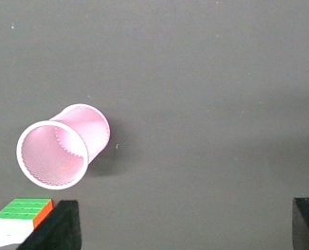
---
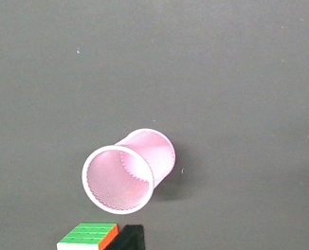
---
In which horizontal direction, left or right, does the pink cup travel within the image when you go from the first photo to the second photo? Right.
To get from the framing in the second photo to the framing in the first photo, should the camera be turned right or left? Right.
